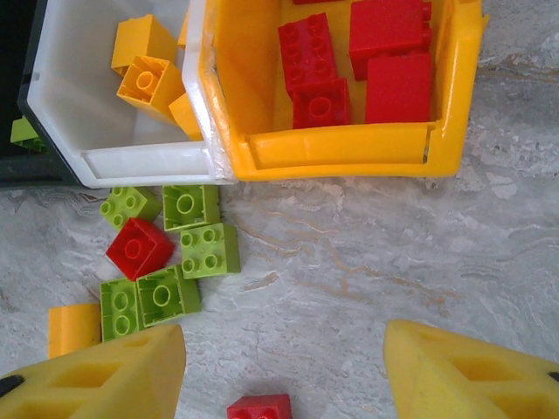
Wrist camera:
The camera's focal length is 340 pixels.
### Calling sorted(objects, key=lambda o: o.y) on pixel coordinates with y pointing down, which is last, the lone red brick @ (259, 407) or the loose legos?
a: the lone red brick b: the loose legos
a

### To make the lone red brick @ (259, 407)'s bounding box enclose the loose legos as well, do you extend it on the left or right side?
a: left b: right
a

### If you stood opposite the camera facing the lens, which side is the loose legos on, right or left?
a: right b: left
a

